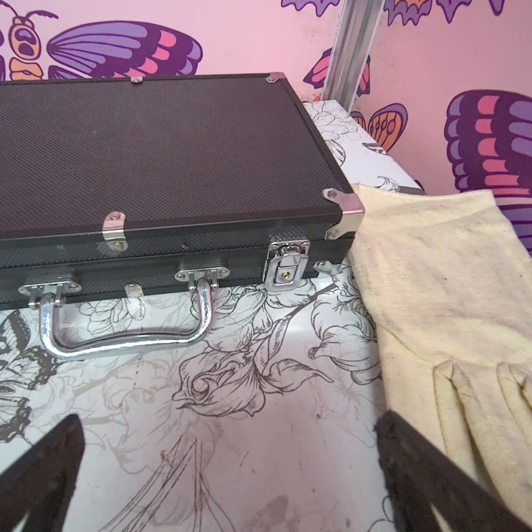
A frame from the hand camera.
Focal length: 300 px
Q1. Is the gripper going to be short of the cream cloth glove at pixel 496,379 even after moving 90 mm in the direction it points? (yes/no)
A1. No.

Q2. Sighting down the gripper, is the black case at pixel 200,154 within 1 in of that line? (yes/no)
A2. No.

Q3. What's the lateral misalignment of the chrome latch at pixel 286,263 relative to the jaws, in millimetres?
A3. For the chrome latch at pixel 286,263: 34 mm to the right.

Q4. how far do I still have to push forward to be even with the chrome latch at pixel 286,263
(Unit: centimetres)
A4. 10.7 cm along the approach axis.

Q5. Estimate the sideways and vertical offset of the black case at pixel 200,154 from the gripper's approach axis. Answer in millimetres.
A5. To center the black case at pixel 200,154 on the tool axis, the gripper moves 23 mm to the left and 56 mm up.

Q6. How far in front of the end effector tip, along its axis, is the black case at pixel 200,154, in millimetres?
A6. About 160 mm, forward only.

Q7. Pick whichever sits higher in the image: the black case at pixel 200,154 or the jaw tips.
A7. The black case at pixel 200,154 is higher in the image.

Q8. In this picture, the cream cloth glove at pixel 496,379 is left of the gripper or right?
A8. Right.

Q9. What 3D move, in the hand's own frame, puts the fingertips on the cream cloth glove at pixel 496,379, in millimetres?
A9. Using the gripper's own axes, the move from the fingertips to the cream cloth glove at pixel 496,379 is 141 mm to the right, 37 mm down and 55 mm forward.

